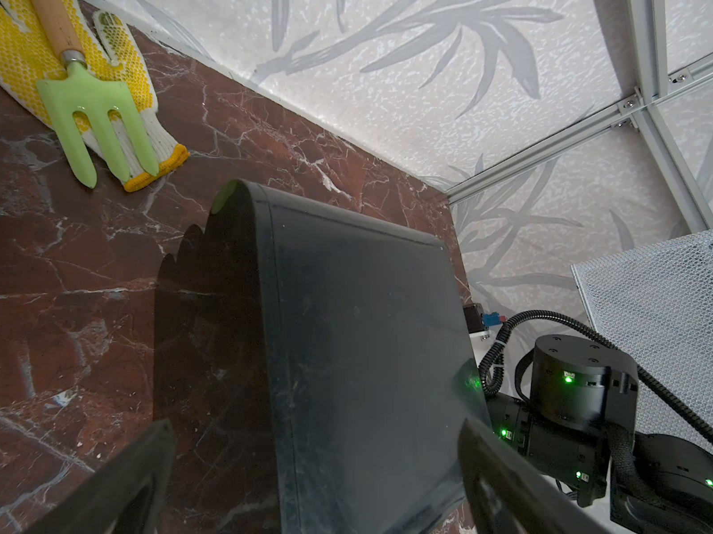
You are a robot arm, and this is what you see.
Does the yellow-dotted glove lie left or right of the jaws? Left.
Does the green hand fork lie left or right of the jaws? Left.
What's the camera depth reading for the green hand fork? Approx. 26.6 cm.
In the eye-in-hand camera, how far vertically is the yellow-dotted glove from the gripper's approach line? 11.7 cm up.
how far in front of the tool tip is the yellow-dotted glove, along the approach Approx. 22.9 cm.
